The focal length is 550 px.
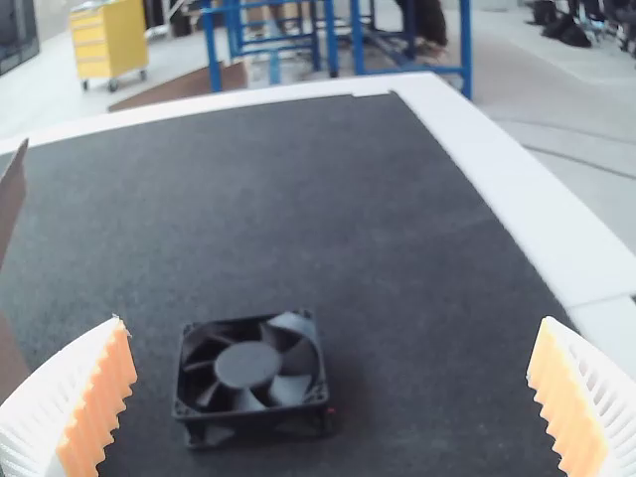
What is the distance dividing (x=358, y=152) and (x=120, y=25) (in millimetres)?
4345

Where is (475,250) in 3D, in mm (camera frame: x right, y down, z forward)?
(135, 0, 482)

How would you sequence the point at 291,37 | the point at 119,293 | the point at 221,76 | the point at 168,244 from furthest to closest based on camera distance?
the point at 291,37 > the point at 221,76 > the point at 168,244 > the point at 119,293

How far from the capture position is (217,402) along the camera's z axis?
315 millimetres

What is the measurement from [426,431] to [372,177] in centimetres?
37.3

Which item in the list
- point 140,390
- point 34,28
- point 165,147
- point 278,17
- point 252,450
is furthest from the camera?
point 34,28

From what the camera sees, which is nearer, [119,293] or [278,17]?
[119,293]

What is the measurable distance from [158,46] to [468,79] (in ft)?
14.373

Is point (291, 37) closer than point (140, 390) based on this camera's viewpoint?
No

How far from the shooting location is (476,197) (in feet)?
1.886

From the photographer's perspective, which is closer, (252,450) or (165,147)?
(252,450)

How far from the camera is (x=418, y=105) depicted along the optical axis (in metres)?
0.896

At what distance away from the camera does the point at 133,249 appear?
530 mm

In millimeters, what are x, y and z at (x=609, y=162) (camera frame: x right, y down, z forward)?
(1529, -475, 2545)

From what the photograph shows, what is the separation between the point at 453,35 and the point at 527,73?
120.1 cm

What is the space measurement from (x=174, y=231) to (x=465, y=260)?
0.970ft

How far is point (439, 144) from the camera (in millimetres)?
714

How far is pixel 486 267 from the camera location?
1.504ft

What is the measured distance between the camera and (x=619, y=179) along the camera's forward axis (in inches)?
93.50

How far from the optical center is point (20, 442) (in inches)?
3.40

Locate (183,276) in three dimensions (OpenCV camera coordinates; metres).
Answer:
(-0.128, 0.024, 0.481)

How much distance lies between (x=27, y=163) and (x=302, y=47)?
11.917ft

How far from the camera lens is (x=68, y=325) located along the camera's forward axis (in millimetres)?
427
